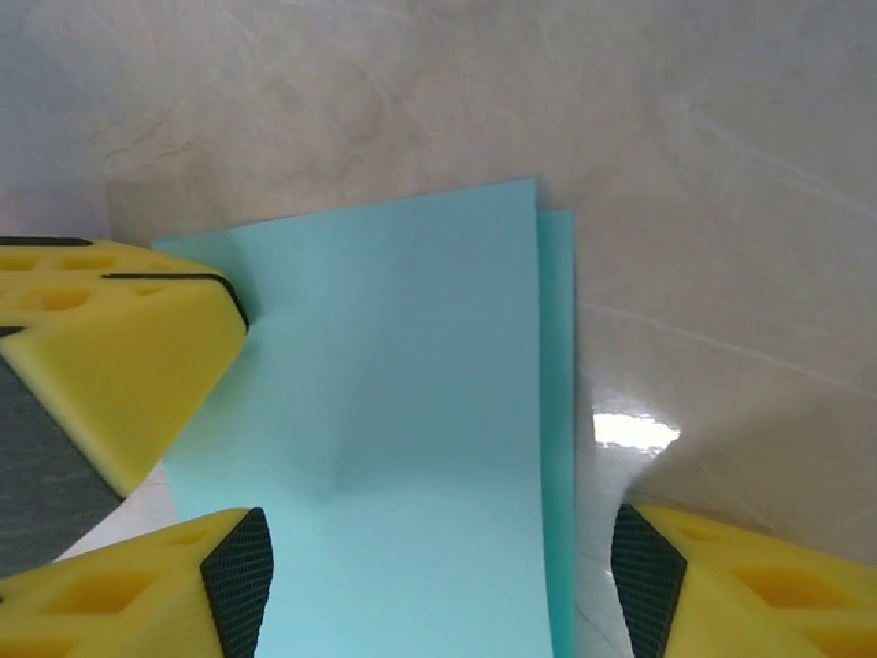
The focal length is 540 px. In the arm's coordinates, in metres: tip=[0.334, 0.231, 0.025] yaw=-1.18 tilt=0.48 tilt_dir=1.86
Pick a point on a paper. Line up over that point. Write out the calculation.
Paper: pixel (373, 414)
Spot straight below the gripper: (475, 482)
Offset right in the image ≈ -0.023 m
Offset up in the image ≈ 0.010 m
Image right, in the arm's axes = (cos(yaw), sin(yaw)) = (cos(-1.18), sin(-1.18)) = (0.381, -0.925)
Image up, in the arm's axes = (-sin(yaw), cos(yaw)) = (0.925, 0.381)
Move = offset right × image right + offset up × image up = -0.023 × (0.381, -0.925) + 0.010 × (0.925, 0.381) = (0.000, 0.025) m
Goal = tip + move = (0.334, 0.231) + (0.000, 0.025) = (0.334, 0.256) m
Length of the move = √(0.000² + 0.025²) = 0.025 m
Lined up to begin with (within 0.02 m)? 0.025 ≥ 0.02, so no
